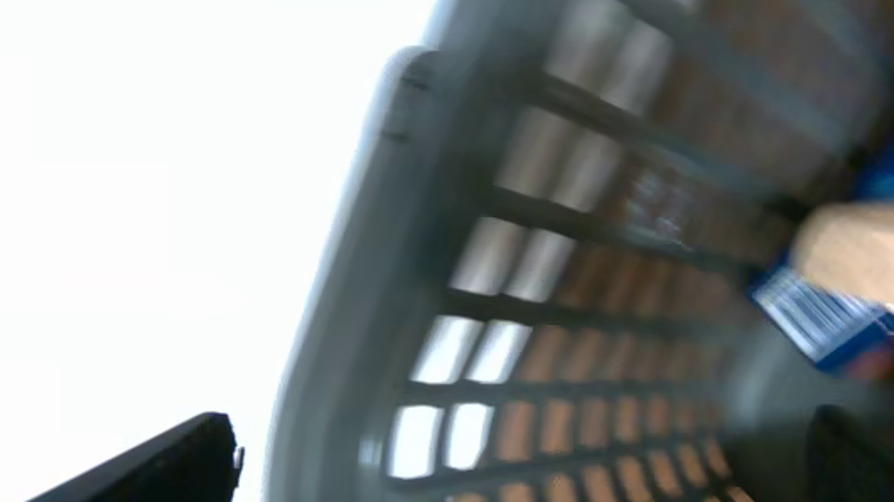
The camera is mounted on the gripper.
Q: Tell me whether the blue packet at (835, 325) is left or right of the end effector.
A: right
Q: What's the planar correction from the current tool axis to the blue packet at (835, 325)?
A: right: 5.4 inches, then down: 2.0 inches
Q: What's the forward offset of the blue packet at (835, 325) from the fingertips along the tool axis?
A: 4.4 inches
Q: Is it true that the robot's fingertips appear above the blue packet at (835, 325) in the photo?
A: no
